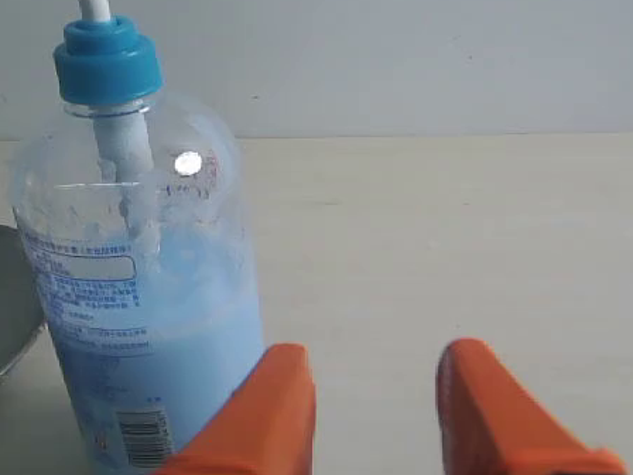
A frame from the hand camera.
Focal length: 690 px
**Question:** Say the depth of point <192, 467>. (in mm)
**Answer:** Somewhere near 82mm.

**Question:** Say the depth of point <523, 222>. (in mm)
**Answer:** Somewhere near 539mm.

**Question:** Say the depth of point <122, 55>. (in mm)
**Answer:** Somewhere near 235mm.

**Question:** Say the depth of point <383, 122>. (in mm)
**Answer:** Somewhere near 696mm.

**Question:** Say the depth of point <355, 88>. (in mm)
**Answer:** Somewhere near 678mm.

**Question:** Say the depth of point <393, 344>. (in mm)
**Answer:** Somewhere near 430mm.

